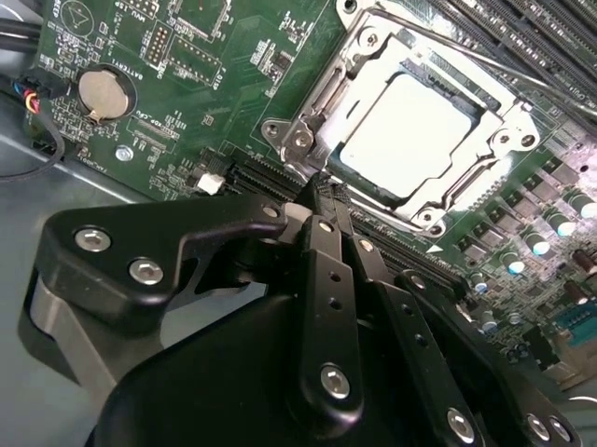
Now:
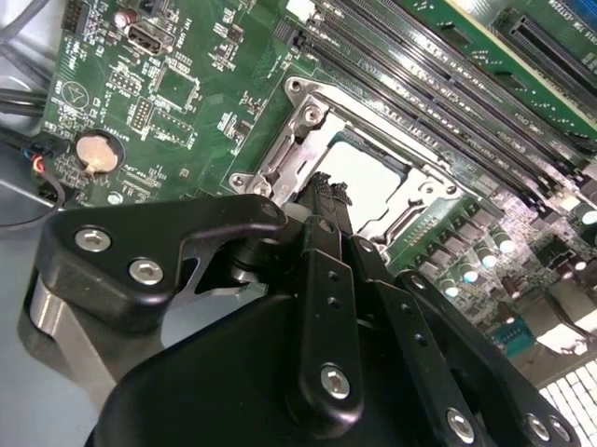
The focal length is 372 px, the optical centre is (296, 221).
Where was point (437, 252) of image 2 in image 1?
[504, 218]
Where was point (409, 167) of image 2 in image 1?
[483, 109]
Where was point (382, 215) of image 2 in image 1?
[444, 172]
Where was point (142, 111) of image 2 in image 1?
[159, 39]
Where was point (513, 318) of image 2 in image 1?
[585, 299]
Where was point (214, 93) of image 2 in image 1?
[248, 15]
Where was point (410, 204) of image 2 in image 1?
[478, 158]
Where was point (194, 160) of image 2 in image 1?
[220, 104]
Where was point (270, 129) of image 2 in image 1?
[316, 62]
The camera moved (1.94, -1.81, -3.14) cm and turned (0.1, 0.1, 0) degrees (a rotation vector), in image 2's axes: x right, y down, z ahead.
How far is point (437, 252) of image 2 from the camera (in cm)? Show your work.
In image 1: (504, 218)
Lens distortion: small
With the camera's turn undone = (504, 218) rotated by (-0.1, -0.1, 0) degrees = (503, 219)
Disparity in x = 503 - 437 = 66 px
Pixels from centre = 503 - 296 = 207 px
Depth = (focal length * move right - pixels from centre * move ahead) / disparity = (372 * 1.94 - 207 * (-3.14)) / 66 = (721.68 - (-649.98)) / 66 = 1371.66 / 66 = 20.8 cm
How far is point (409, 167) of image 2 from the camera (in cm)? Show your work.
In image 1: (483, 109)
Lens distortion: small
With the camera's turn undone = (483, 109) rotated by (-0.1, -0.1, 0) degrees = (482, 110)
Disparity in x = 482 - 409 = 73 px
Pixels from centre = 482 - 296 = 186 px
Depth = (focal length * move right - pixels from centre * move ahead) / disparity = (372 * 1.94 - 186 * (-3.14)) / 73 = (721.68 - (-584.04)) / 73 = 1305.72 / 73 = 17.9 cm
